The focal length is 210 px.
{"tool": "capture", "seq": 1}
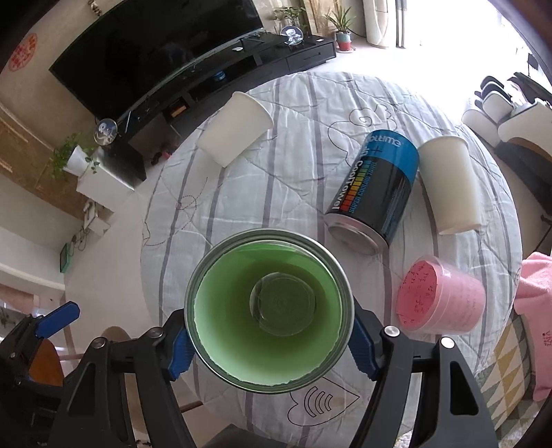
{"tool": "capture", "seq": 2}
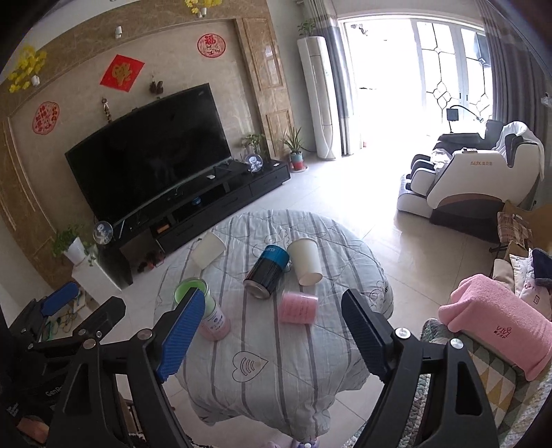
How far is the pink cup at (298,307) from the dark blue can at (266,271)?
About 113 mm

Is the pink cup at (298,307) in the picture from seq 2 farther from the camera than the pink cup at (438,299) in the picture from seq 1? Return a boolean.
True

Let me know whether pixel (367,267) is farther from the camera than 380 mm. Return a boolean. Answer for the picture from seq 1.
False

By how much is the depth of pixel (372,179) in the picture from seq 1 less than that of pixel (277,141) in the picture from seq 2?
2305 mm

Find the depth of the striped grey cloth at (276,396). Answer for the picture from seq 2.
About 293 mm

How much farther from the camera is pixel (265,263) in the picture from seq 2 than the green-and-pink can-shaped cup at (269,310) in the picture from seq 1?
323 mm

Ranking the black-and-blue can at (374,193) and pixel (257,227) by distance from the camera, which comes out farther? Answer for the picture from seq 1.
Pixel (257,227)

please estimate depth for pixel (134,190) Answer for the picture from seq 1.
About 1469 mm

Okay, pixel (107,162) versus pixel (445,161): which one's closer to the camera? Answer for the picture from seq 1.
Pixel (445,161)

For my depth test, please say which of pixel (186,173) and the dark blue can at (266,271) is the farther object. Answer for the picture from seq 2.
Pixel (186,173)

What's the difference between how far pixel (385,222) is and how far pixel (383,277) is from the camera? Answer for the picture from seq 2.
About 1143 mm

